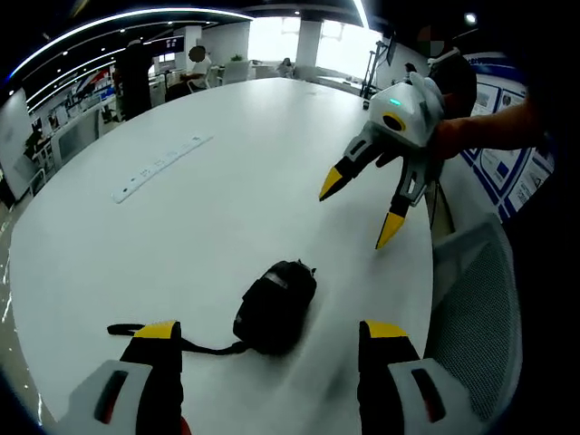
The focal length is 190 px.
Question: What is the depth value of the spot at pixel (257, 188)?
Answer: Approximately 33.4 cm

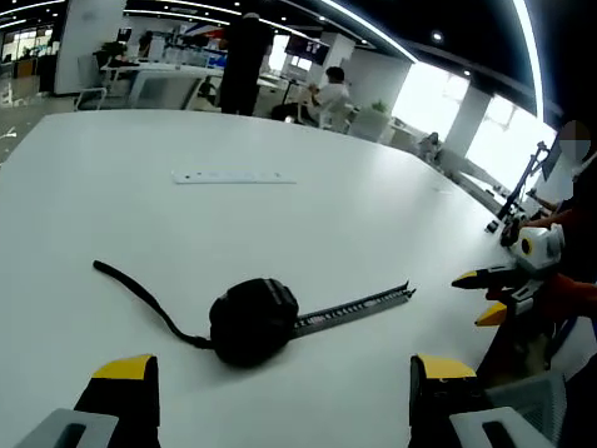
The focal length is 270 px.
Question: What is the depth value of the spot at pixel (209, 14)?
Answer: Approximately 451.4 cm

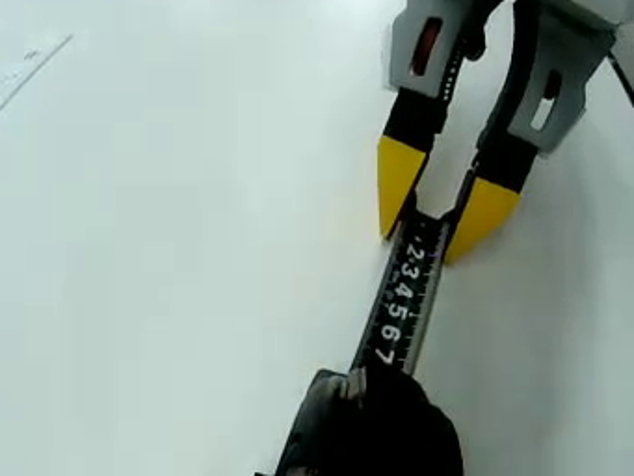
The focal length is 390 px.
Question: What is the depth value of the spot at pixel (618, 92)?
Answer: Approximately 29.6 cm

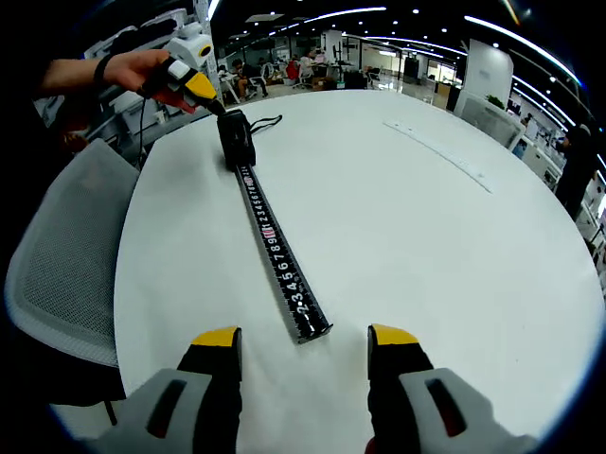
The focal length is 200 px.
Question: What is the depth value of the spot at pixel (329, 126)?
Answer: Approximately 41.5 cm

